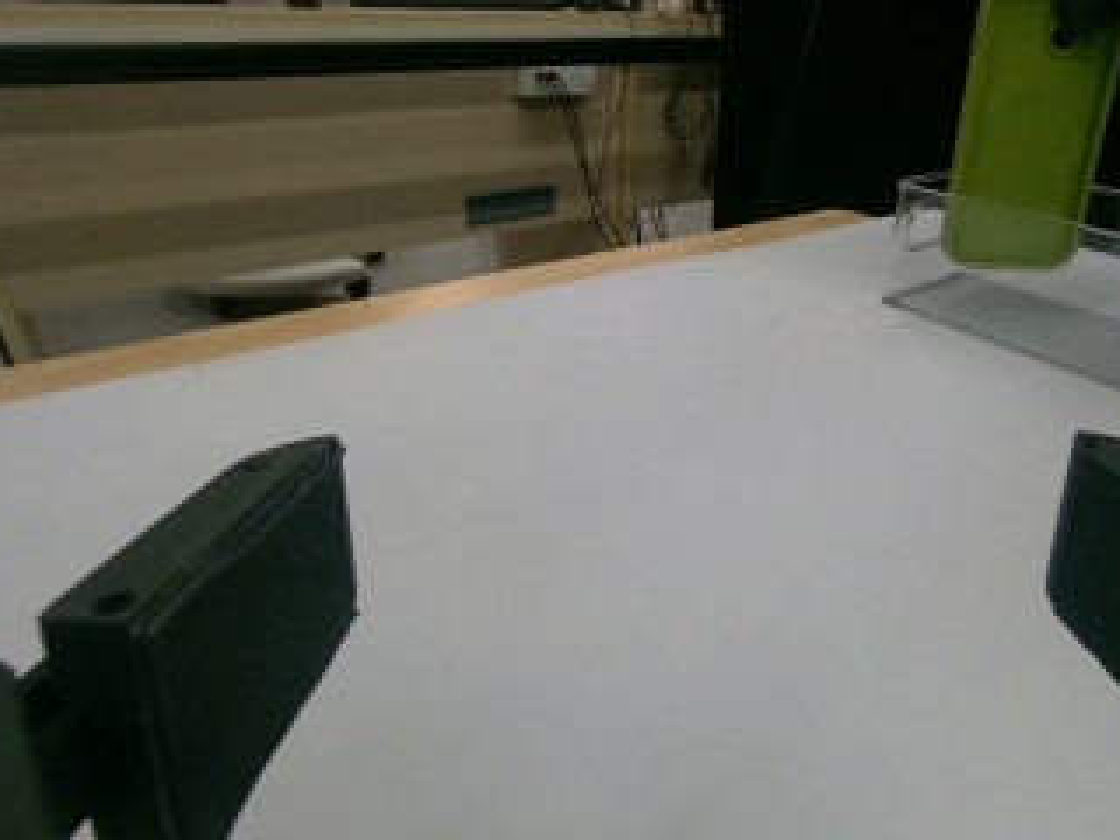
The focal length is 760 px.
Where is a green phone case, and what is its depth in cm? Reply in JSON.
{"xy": [1041, 82], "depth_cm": 41.5}
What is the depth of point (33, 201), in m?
1.117
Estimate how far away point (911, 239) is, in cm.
43.9
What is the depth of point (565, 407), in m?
0.342
